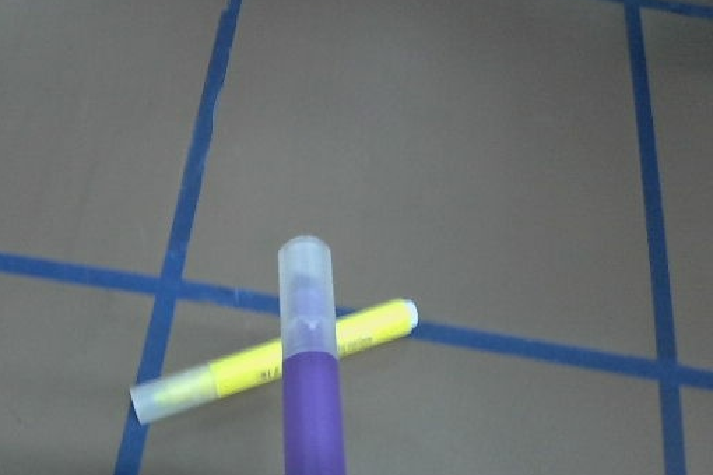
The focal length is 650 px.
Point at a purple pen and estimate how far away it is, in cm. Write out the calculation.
Location: (313, 415)
Endpoints: (286, 452), (343, 448)
Size in the image = sqrt((343 - 286)^2 + (452 - 448)^2) = 57 px
Real size: about 1.4 cm
Distance = focal length * real size / size in the image = 650 * 1.4 / 57 = 16.0 cm
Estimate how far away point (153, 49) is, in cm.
36.0
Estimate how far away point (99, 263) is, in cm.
30.8
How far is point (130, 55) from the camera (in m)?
0.357
